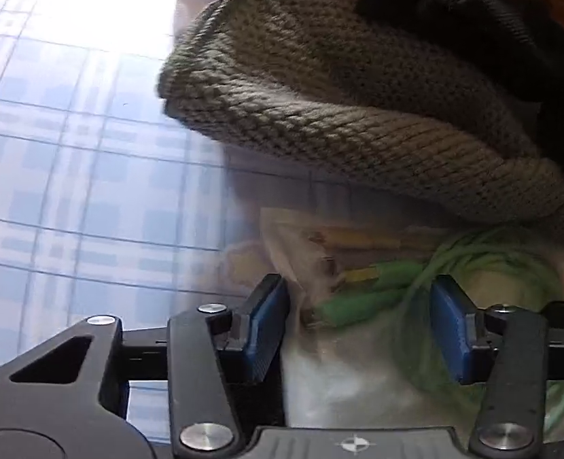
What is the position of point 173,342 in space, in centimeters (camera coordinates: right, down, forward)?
(-2.1, 2.2, 9.4)

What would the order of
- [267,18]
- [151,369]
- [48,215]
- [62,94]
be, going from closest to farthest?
[151,369], [267,18], [48,215], [62,94]

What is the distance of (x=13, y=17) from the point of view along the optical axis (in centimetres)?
19.9

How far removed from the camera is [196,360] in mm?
88

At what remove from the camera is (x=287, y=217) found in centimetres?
18.9

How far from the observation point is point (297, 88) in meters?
0.153

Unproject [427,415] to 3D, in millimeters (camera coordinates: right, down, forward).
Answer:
(45, 61, 153)

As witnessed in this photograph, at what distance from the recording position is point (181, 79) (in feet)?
0.447

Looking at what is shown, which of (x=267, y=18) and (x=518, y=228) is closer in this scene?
(x=267, y=18)

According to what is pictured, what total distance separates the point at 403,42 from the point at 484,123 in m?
0.041

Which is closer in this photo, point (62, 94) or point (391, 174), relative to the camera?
point (391, 174)

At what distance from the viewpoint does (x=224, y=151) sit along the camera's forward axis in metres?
0.199

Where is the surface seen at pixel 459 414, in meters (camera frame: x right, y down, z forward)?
(0.056, 0.063, 0.153)

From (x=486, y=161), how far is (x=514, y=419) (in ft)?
0.376

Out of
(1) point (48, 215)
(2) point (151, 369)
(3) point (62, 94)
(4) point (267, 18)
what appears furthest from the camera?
(3) point (62, 94)

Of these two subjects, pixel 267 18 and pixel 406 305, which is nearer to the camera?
pixel 267 18

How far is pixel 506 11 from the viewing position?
14.2 cm

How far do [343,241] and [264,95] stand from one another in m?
0.060

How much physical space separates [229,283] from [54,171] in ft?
0.252

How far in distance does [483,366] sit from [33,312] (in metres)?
0.136

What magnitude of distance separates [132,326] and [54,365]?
2.87 inches

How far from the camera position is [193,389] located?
7.7cm

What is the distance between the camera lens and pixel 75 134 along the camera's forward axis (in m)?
0.185
